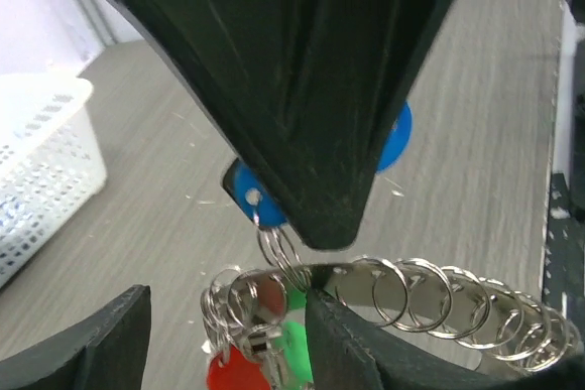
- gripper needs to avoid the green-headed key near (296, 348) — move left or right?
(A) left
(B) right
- (A)
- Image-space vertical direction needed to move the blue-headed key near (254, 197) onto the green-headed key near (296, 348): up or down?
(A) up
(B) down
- (B)
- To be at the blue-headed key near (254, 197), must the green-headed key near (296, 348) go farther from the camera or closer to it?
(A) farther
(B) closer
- (B)
